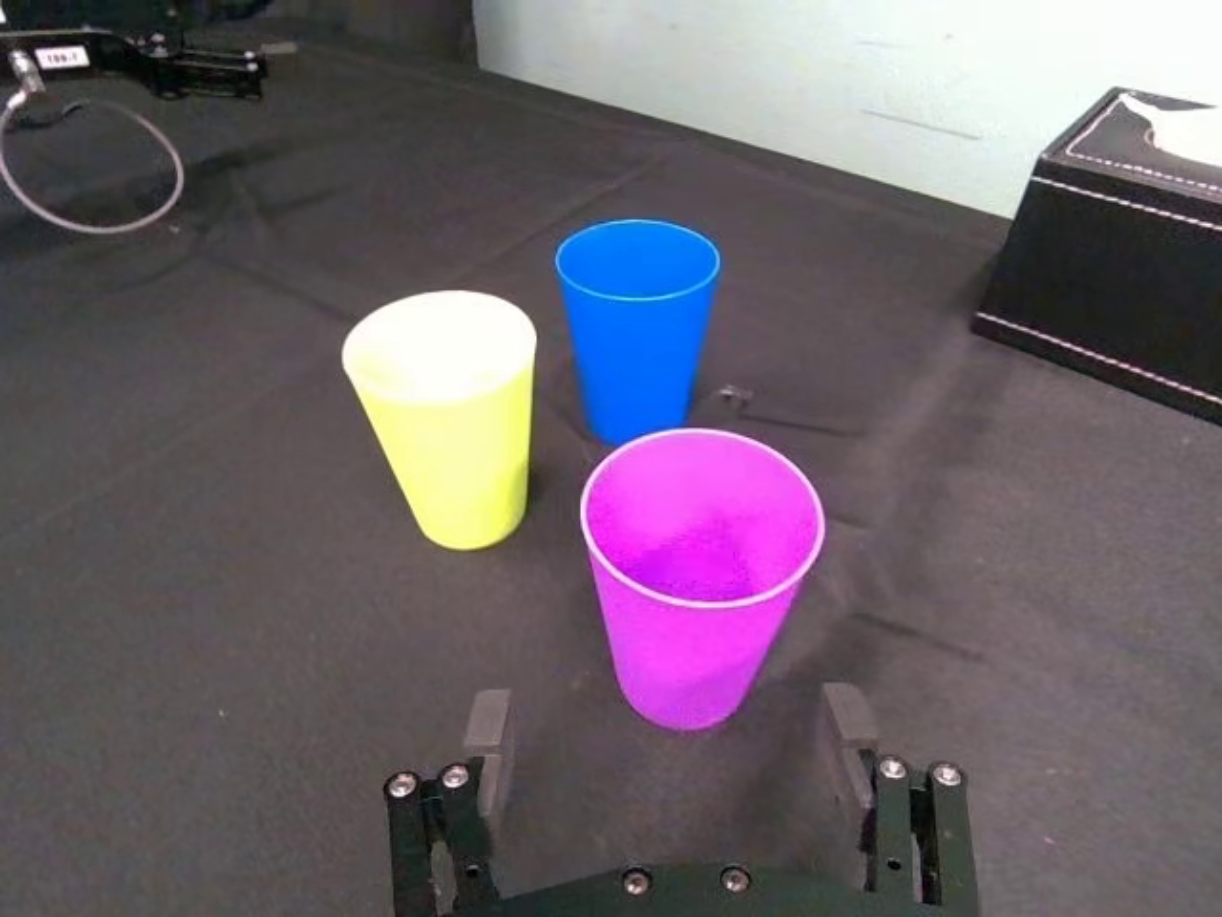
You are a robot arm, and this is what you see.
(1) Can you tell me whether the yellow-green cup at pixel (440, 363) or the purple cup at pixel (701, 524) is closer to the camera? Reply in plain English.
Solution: Going with the purple cup.
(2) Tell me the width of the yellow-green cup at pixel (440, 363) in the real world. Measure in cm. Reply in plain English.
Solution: I'd estimate 5.5 cm.
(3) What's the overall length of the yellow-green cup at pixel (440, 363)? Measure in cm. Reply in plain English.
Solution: 9.3 cm, roughly.
